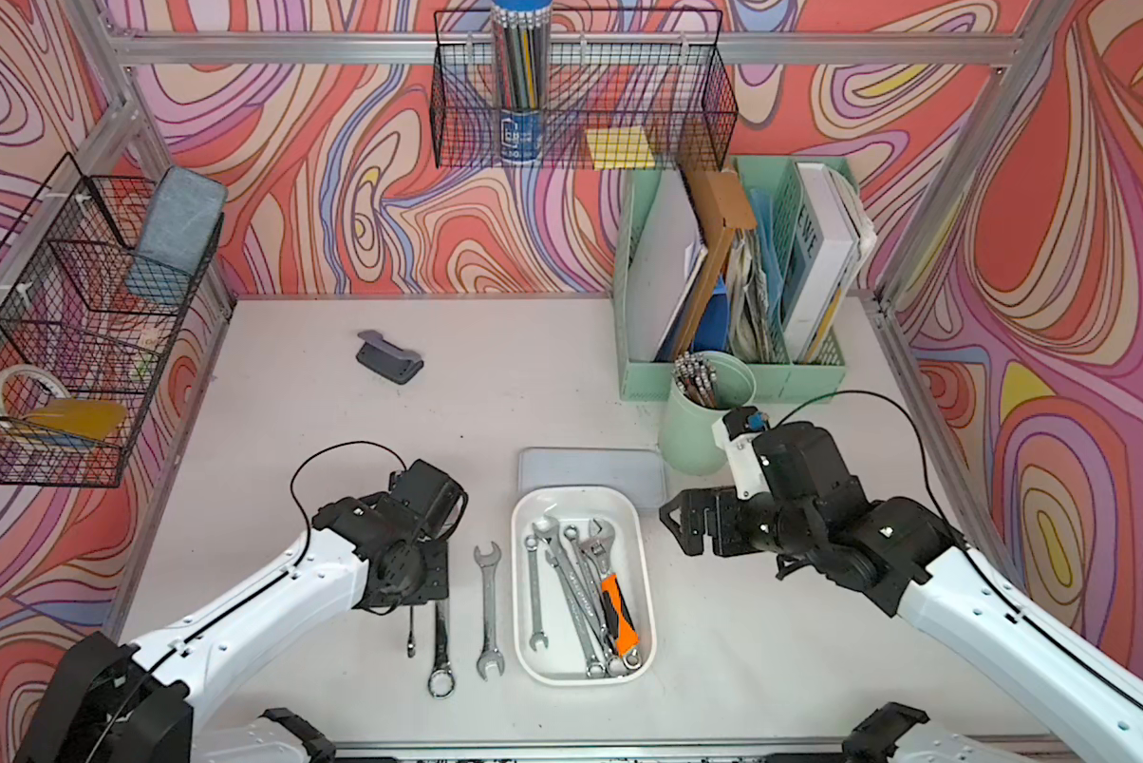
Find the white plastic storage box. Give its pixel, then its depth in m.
(631, 514), 0.892 m
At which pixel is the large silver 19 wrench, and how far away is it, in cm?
(548, 530), 93.7 cm
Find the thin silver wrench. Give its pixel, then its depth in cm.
(531, 541), 93.0 cm
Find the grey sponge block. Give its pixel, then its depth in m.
(186, 209), 0.823 m
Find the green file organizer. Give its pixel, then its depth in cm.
(764, 258), 94.8 cm
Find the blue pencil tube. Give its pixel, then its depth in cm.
(521, 63), 77.0 cm
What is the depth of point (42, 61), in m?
0.805
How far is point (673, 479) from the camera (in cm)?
99.8
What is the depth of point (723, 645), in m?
0.855
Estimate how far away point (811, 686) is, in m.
0.834
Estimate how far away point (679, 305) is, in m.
0.964
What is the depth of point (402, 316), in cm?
125.1
